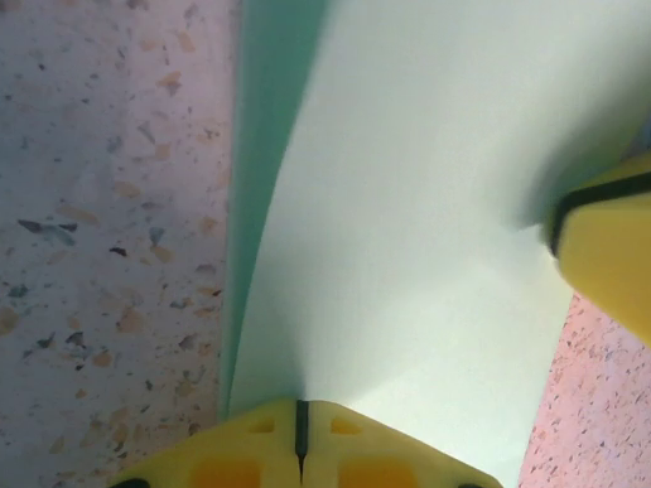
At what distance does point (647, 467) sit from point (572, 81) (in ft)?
0.58

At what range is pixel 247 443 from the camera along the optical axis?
0.234ft

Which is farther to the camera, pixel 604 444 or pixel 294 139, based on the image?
pixel 604 444

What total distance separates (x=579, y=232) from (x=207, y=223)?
71 millimetres

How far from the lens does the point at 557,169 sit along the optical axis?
111 millimetres

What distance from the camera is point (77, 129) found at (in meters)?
0.06

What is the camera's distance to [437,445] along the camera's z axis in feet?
0.40

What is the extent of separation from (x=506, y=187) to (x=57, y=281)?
86 millimetres

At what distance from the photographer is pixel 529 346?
129 mm

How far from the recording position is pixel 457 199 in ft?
0.32

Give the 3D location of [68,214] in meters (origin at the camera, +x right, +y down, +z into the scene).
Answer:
(-0.034, -0.004, 0.062)

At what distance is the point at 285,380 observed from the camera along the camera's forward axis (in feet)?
0.29

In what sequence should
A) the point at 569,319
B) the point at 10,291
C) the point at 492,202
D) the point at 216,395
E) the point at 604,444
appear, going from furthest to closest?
the point at 604,444 → the point at 569,319 → the point at 492,202 → the point at 216,395 → the point at 10,291

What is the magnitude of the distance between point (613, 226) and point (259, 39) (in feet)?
0.23

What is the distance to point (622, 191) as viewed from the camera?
107 millimetres

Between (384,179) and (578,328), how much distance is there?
87mm

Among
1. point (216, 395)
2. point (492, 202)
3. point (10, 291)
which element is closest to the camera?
point (10, 291)

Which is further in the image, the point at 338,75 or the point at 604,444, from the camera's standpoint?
the point at 604,444

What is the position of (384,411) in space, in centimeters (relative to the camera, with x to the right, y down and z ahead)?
(1.3, 3.6, 10.6)

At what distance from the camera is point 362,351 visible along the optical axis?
97mm

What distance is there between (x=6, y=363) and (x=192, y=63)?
48 millimetres

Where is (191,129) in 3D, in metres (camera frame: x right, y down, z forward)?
(-0.019, -0.016, 0.067)

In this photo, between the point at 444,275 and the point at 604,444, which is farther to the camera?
the point at 604,444
